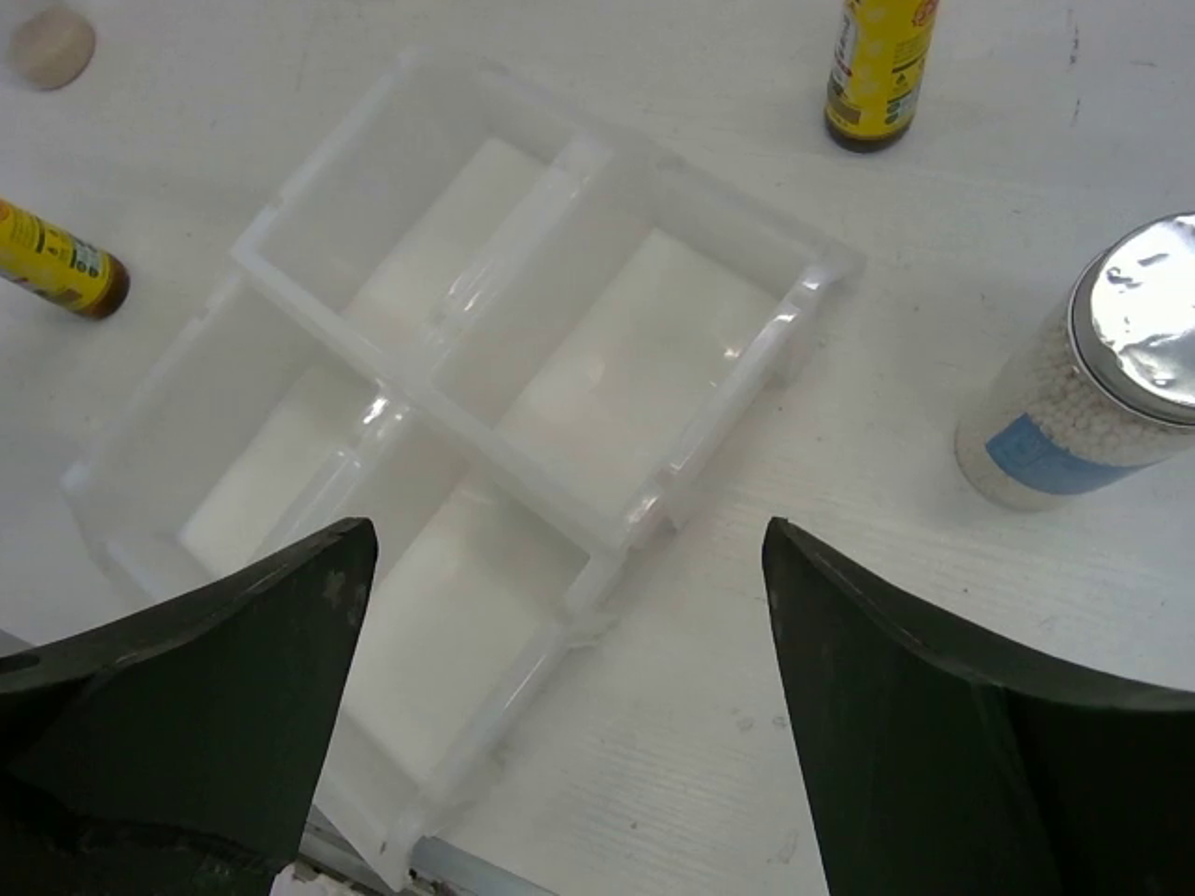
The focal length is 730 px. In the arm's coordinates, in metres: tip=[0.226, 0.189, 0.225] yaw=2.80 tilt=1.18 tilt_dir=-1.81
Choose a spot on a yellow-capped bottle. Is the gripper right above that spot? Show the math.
Yellow-capped bottle: at (882, 47)
Where the gripper would land: (690, 612)
Error right in the image ≈ 0.098 m
Error up in the image ≈ 0.232 m
Image right, in the arm's axes = (cos(yaw), sin(yaw)) = (cos(2.80), sin(2.80)) = (-0.942, 0.335)
Image up, in the arm's axes = (-sin(yaw), cos(yaw)) = (-0.335, -0.942)
Move = error right * image right + error up * image up = 0.098 * (-0.942, 0.335) + 0.232 * (-0.335, -0.942) = (-0.170, -0.186) m
Target = tip + move = (0.226, 0.189) + (-0.170, -0.186) = (0.056, 0.003) m
Distance to move = sqrt((-0.170)^2 + (-0.186)^2) = 0.252 m
Lined up (within 0.02 m)? 0.252 >= 0.02, so no
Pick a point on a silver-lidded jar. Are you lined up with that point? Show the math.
Silver-lidded jar: at (1089, 406)
Where the gripper would land: (690, 612)
Error right in the image ≈ 0.134 m
Error up in the image ≈ 0.050 m
Image right, in the arm's axes = (cos(yaw), sin(yaw)) = (cos(2.80), sin(2.80)) = (-0.942, 0.335)
Image up, in the arm's axes = (-sin(yaw), cos(yaw)) = (-0.335, -0.942)
Move = error right * image right + error up * image up = 0.134 * (-0.942, 0.335) + 0.050 * (-0.335, -0.942) = (-0.143, -0.002) m
Target = tip + move = (0.226, 0.189) + (-0.143, -0.002) = (0.083, 0.187) m
Distance to move = sqrt((-0.143)^2 + (-0.002)^2) = 0.143 m
Lined up (within 0.02 m)? 0.143 >= 0.02, so no
